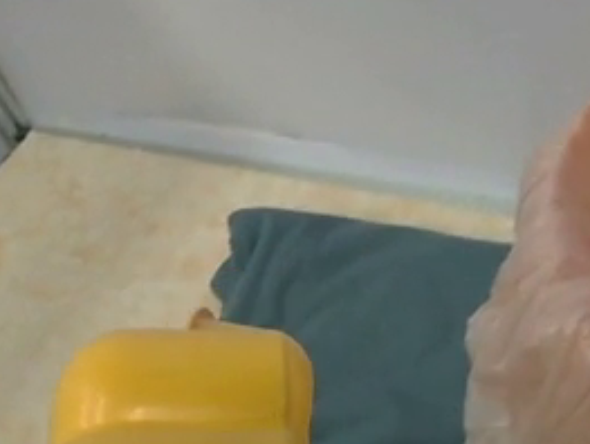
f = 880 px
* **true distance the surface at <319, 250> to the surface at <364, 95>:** 14cm
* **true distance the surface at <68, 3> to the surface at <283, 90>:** 23cm
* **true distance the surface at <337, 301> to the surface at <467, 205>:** 15cm
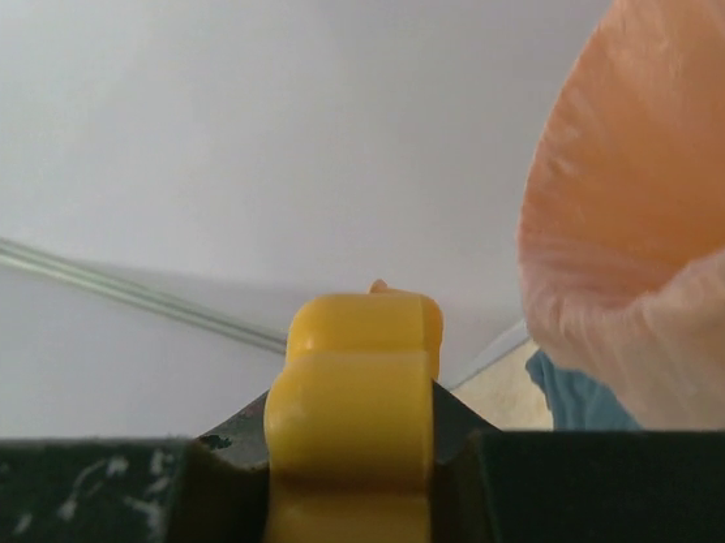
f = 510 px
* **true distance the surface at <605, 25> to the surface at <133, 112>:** 52cm
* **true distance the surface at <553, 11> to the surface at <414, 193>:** 26cm
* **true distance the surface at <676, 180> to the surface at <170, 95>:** 52cm
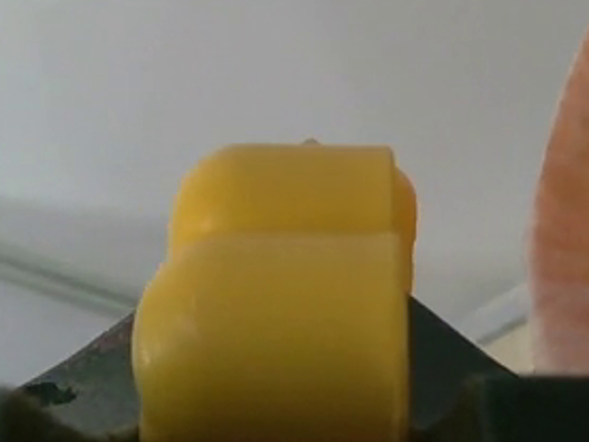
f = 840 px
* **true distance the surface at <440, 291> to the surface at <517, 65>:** 38cm
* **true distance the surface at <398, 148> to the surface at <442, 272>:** 22cm
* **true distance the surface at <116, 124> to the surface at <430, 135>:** 27cm
